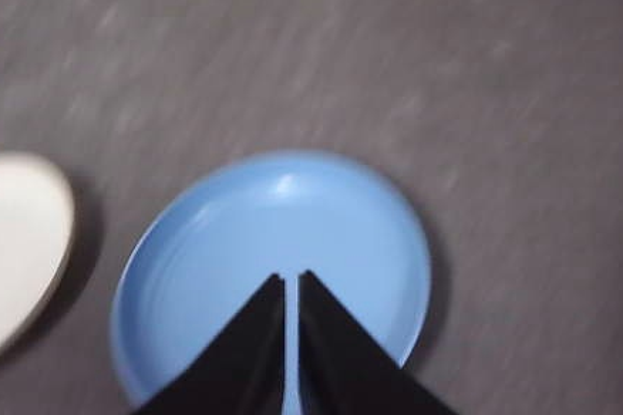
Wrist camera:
> how far from the blue plate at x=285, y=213 are the gripper tips right now
[cm]
33
